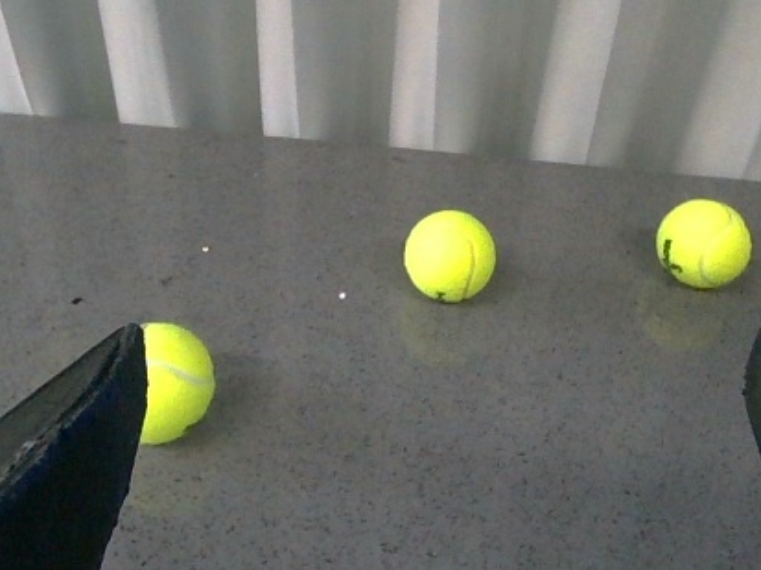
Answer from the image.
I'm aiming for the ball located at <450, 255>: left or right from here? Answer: Right.
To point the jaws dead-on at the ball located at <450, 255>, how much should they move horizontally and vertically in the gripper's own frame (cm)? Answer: Shift 5 cm to the right and 23 cm down.
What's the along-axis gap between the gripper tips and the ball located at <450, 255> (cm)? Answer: Roughly 36 cm ahead of the tips.
